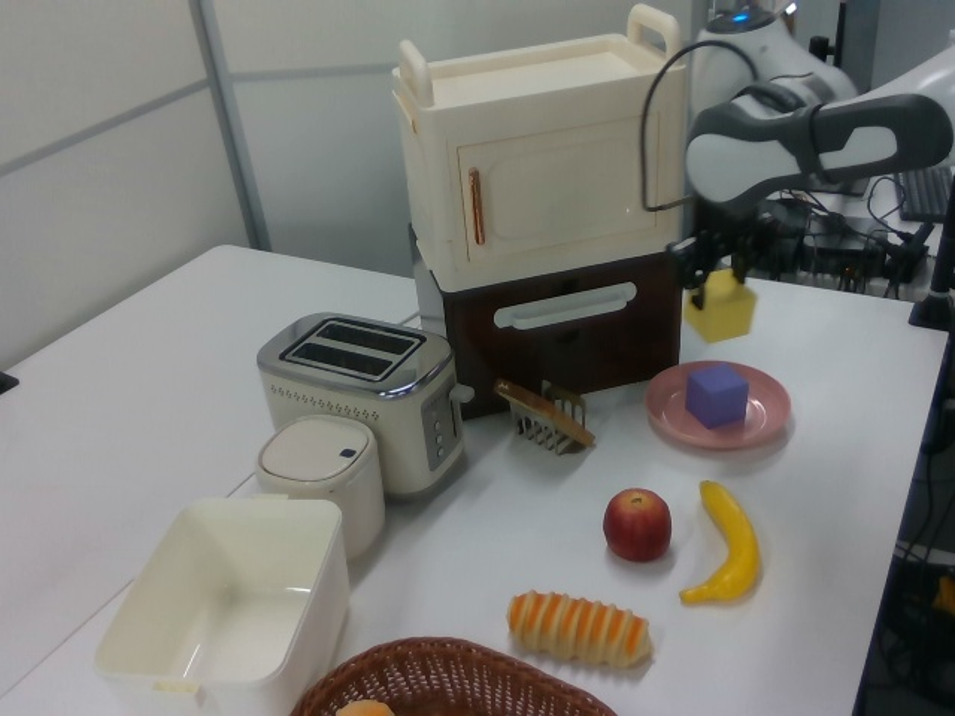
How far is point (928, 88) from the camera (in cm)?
67.8
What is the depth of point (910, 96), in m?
0.69
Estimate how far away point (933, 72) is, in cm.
68.2
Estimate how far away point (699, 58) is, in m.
0.91
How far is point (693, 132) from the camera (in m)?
0.85
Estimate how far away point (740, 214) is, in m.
1.01
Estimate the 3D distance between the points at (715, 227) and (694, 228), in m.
0.03
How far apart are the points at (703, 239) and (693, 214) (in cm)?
3.2
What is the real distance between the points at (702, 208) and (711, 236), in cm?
4.4
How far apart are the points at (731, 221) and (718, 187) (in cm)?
18.2
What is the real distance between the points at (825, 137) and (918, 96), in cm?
7.8
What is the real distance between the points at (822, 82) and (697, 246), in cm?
25.2
